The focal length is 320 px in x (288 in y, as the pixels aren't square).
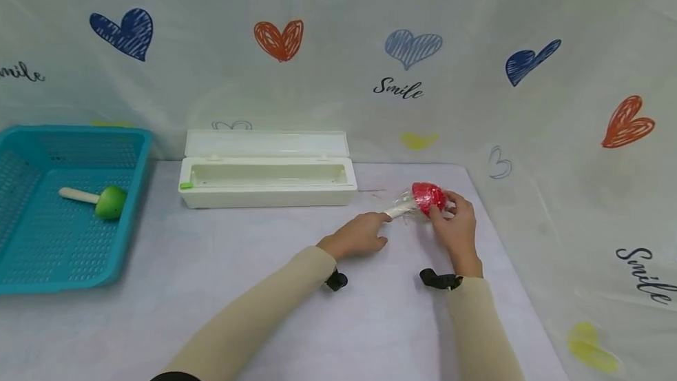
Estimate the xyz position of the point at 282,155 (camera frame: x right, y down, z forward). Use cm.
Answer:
(-11.8, -8.0, 66.5)

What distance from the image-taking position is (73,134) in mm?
596

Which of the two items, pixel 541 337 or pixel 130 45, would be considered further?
pixel 541 337

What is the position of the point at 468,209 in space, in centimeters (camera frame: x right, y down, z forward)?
(25.1, 4.1, 64.1)

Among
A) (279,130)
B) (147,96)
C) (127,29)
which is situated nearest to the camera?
(127,29)

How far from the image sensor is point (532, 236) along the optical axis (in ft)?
2.159

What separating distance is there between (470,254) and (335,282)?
25.0 cm

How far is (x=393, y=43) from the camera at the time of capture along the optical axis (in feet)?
1.659

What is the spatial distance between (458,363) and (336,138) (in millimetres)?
505

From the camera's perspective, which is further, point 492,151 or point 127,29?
point 492,151

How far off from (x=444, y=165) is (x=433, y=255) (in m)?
0.319

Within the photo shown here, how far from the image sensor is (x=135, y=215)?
0.604 metres

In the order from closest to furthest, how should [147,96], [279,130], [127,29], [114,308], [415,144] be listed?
[127,29] < [114,308] < [147,96] < [279,130] < [415,144]

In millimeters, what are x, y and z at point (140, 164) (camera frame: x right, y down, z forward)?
(-362, -53, 562)

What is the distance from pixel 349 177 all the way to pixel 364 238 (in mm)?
167

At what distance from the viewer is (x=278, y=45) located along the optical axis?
0.483 metres

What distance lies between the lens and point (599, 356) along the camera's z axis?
0.527 meters

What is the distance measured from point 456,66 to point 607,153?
0.277 meters

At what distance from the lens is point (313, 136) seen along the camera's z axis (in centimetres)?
69.7

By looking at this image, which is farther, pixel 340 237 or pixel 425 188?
pixel 425 188

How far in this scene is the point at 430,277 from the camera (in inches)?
23.03

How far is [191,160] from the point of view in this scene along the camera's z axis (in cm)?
61.9

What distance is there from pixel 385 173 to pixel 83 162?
0.681 metres
